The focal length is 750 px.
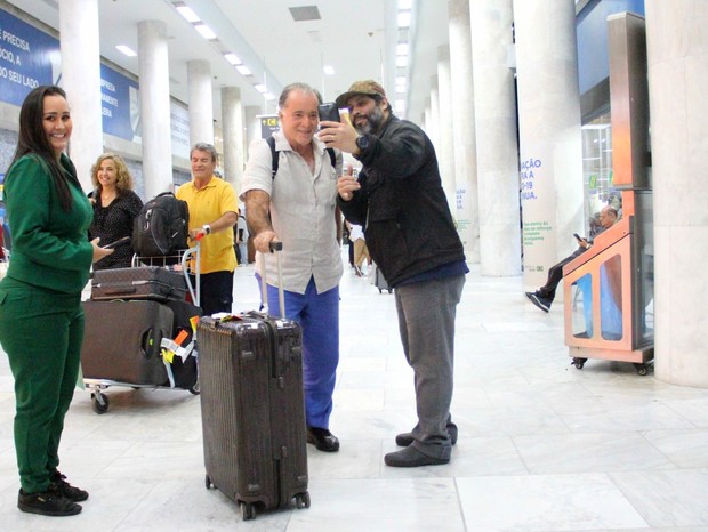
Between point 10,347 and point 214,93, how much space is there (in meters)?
31.7

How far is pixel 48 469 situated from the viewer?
10.7 ft

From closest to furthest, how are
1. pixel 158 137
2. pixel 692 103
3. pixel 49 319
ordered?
pixel 49 319
pixel 692 103
pixel 158 137

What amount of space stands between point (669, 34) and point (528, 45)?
6.59 m

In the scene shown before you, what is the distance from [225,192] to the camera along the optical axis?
569 centimetres

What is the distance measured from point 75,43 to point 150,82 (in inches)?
225

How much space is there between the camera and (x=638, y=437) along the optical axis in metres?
4.01

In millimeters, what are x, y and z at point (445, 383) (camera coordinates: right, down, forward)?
(456, 580, 3703)

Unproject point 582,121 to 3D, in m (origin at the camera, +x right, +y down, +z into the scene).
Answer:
(5.04, -3.18, 16.45)

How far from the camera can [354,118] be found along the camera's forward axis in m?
3.68

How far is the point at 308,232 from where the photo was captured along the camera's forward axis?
3.76 metres

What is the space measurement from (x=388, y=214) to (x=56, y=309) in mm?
1564

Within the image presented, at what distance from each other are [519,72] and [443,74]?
14.8m

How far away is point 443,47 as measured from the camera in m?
26.0

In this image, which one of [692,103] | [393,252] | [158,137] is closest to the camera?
[393,252]

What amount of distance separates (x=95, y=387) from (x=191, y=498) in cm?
195

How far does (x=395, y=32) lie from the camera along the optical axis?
22047mm

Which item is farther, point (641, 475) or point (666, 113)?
point (666, 113)

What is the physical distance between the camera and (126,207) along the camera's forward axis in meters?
5.41

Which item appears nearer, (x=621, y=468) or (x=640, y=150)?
(x=621, y=468)

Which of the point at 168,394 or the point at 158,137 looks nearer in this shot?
the point at 168,394

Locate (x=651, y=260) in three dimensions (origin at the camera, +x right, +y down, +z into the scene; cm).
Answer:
(231, -4, 579)

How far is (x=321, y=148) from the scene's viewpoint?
3891 mm
